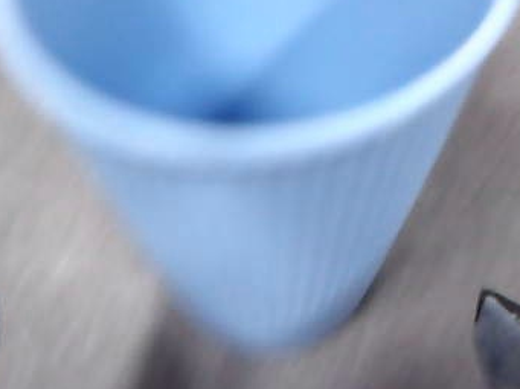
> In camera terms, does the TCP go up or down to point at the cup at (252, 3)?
up
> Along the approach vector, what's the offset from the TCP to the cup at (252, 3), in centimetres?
4.8
